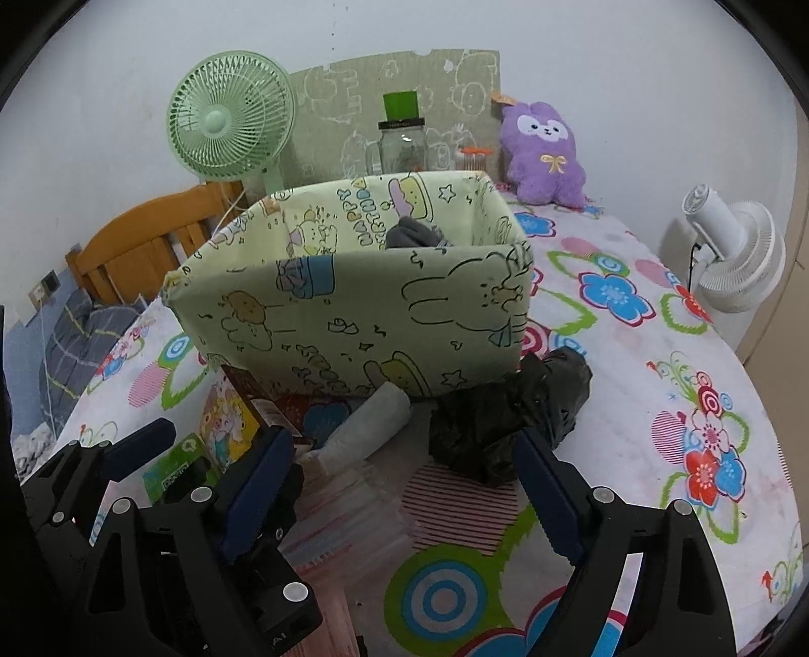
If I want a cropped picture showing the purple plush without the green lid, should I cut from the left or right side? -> Left.
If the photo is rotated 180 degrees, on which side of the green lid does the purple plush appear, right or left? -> Left.
